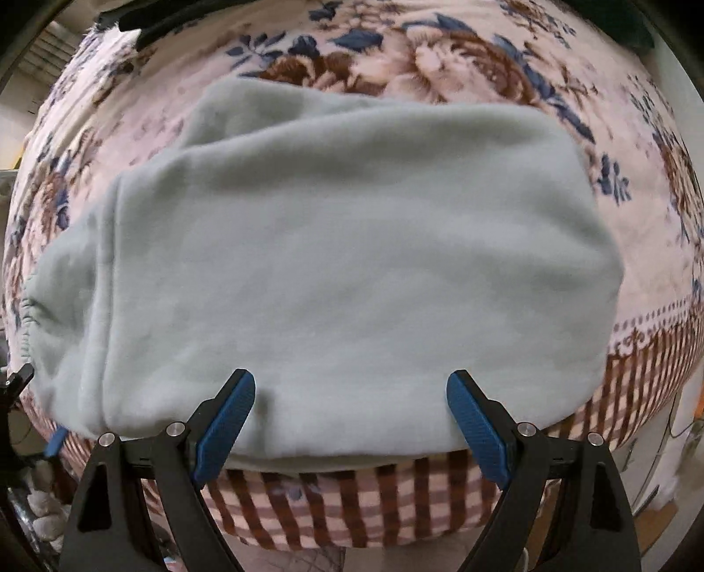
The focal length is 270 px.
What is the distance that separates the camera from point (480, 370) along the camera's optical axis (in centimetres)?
13.2

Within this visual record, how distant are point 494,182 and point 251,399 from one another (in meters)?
0.18

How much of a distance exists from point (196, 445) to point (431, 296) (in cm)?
12.3

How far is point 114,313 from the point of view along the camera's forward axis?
0.444 ft

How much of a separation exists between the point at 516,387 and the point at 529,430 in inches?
2.76

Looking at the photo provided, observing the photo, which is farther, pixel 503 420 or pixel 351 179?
pixel 351 179

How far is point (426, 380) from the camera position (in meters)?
0.13

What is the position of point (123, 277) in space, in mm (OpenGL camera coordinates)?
(-153, 18, -138)

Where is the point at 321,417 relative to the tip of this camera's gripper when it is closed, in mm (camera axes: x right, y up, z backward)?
(-15, -18, 4)

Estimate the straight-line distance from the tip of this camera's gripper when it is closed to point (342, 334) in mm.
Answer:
24

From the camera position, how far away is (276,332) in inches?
5.48

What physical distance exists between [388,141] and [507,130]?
0.285 ft

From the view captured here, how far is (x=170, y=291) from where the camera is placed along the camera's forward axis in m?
0.14

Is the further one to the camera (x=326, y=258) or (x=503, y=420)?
(x=326, y=258)

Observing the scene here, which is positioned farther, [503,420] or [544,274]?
[544,274]

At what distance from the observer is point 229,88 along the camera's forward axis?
0.14 m

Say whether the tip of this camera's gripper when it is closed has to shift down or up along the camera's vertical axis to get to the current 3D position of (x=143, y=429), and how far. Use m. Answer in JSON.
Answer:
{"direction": "down", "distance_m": 0.041}

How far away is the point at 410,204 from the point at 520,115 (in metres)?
0.12

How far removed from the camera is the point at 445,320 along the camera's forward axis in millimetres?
136

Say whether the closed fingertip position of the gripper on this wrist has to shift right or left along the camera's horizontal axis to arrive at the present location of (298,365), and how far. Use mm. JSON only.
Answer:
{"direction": "left", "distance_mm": 28}

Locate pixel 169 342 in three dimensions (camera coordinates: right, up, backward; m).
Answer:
(-0.107, -0.023, -0.137)

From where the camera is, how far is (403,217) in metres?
0.14

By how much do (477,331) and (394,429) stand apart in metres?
0.07

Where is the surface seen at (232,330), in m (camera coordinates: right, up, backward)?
(-0.064, -0.014, -0.139)

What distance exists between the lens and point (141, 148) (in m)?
0.17
